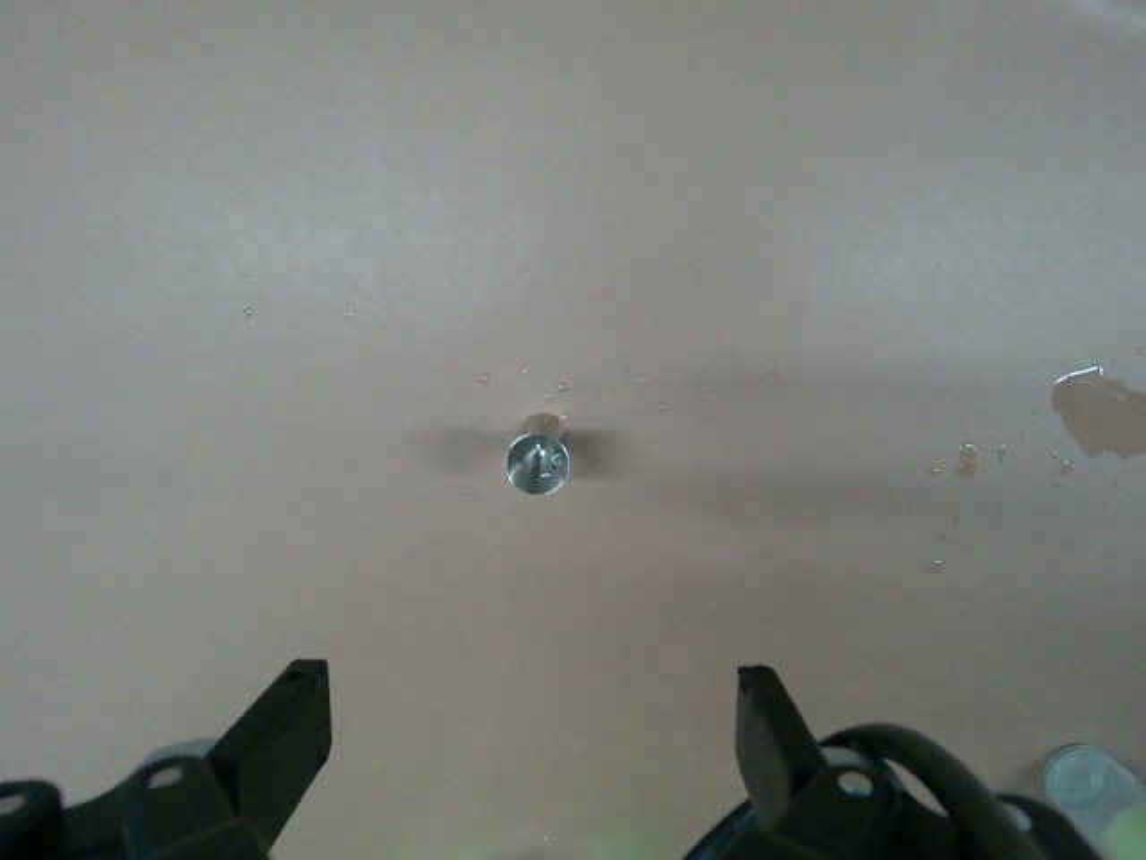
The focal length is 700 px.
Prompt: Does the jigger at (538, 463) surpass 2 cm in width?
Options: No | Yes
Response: Yes

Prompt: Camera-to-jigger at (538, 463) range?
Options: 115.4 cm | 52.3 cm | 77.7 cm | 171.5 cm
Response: 52.3 cm

